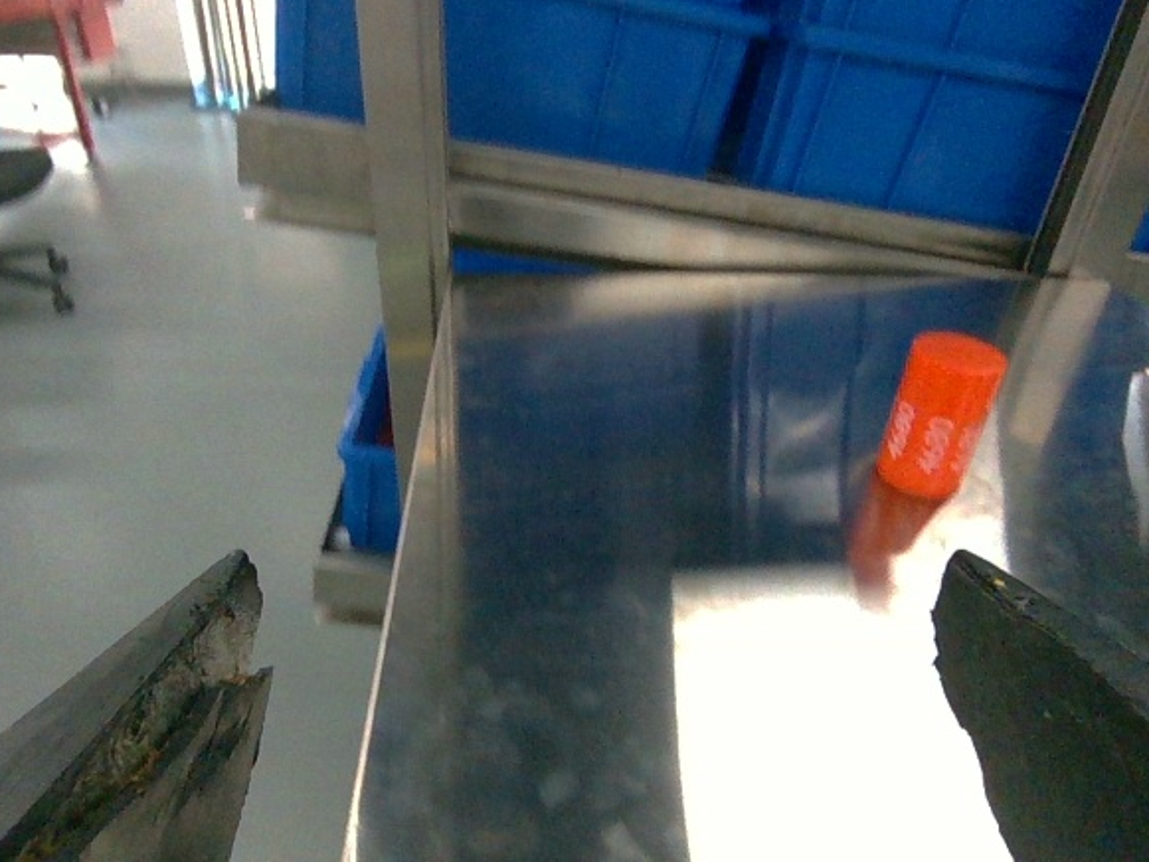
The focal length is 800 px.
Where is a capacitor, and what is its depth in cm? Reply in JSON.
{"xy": [942, 414], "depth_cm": 42.5}
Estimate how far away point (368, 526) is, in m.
1.014
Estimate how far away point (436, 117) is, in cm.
65.7
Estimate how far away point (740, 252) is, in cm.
74.9
